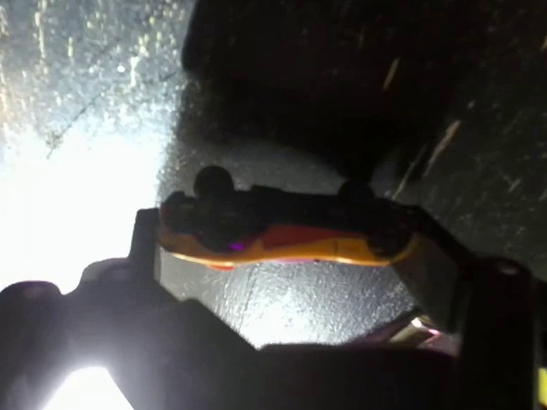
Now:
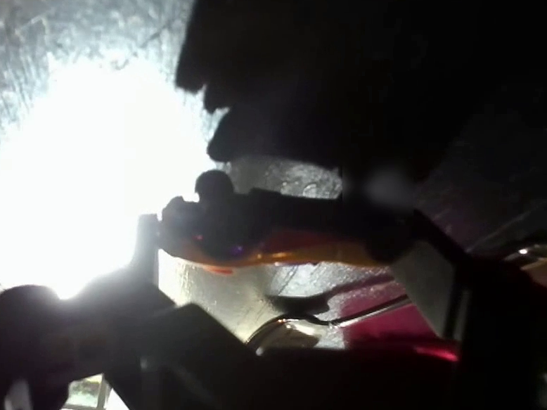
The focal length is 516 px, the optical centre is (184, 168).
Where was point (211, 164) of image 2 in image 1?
hidden
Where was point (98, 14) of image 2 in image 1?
[42, 92]
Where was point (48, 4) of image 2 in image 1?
[7, 84]
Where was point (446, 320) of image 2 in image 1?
on the gripper
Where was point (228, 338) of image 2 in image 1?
on the gripper
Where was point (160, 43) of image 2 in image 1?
[88, 117]
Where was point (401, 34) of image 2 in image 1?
[256, 111]
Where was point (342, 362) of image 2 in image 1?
on the gripper
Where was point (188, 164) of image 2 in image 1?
[118, 230]
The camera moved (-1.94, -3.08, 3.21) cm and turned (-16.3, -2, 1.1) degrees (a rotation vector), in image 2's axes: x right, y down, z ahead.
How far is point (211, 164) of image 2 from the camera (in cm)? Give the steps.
Same point in image 1: hidden, so can't triangulate
Depth ≈ 16.1 cm
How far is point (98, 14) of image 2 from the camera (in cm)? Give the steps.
Same point in image 1: (42, 92)
Lens distortion: small
Without the rotation = (42, 92) rotated by (16.3, 2, -1.1) degrees = (47, -65)
Disparity in y = -65 − 14 = -79 px
Pixels from centre = -65 − 168 = -233 px
Depth = (focal length × move down − pixels from centre × move ahead) / disparity = (516 × (-3.08) − (-233) × 3.21) / (-79) = (-1589.28 − (-747.93)) / (-79) = -841.35 / (-79) = 10.7 cm
